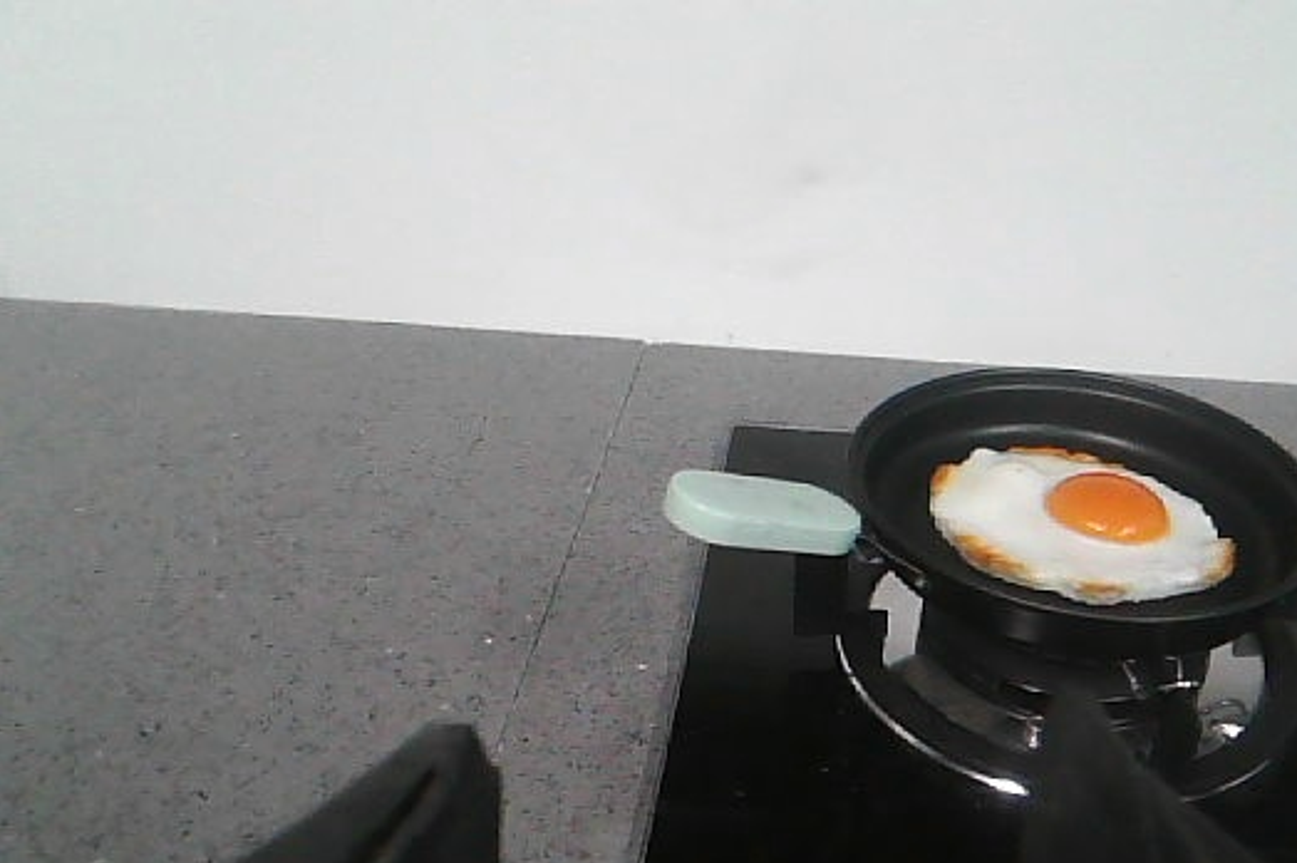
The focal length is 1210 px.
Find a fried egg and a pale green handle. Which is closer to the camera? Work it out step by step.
Fried egg: at (1050, 519), depth ≈ 42.9 cm
Pale green handle: at (720, 507), depth ≈ 34.7 cm
Compare the depths: 34.7 < 42.9
Closer to the camera: pale green handle
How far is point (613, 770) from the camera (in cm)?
42.7
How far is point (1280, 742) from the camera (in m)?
0.435
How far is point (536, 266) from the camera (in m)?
0.695
